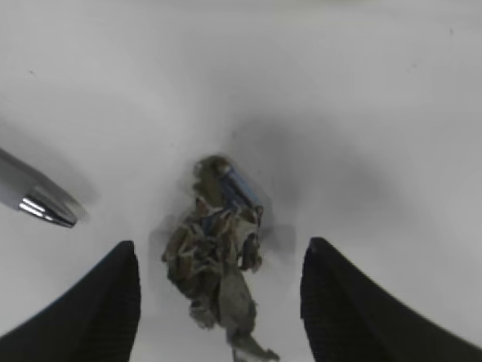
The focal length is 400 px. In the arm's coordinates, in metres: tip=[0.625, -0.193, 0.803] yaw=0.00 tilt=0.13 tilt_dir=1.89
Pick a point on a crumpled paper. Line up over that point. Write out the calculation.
Crumpled paper: pixel (204, 264)
Spot straight below the gripper: (218, 250)
Offset right in the picture ≈ -0.004 m
Offset up in the picture ≈ 0.003 m
Picture right, in the arm's axes = (cos(yaw), sin(yaw)) = (cos(0.00), sin(0.00)) = (1.000, 0.000)
Picture up, in the arm's axes = (-sin(yaw), cos(yaw)) = (0.000, 1.000)
Move = offset right × picture right + offset up × picture up = -0.004 × (1.000, 0.000) + 0.003 × (0.000, 1.000) = (-0.004, 0.003) m
Target = tip + move = (0.625, -0.193) + (-0.004, 0.003) = (0.621, -0.190) m
Length of the move = √((-0.004)² + 0.003²) = 0.005 m
Already lined up (within 0.02 m)? 0.005 < 0.02, so yes
